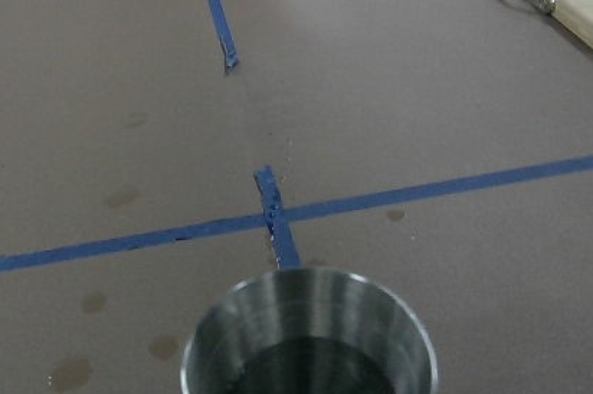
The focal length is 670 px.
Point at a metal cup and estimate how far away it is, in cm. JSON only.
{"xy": [311, 365], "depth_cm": 15.3}
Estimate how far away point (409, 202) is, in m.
0.33
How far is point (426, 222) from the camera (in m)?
0.32
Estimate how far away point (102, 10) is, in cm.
55.0
